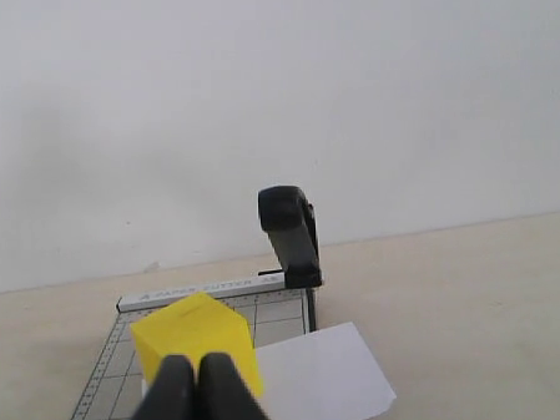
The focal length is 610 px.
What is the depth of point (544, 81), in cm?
59.3
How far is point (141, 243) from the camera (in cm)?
72.6
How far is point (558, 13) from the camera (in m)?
0.567
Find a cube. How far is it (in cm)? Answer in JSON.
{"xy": [196, 327], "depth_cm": 40.4}
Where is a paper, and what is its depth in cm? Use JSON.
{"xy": [327, 384], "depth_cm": 41.5}
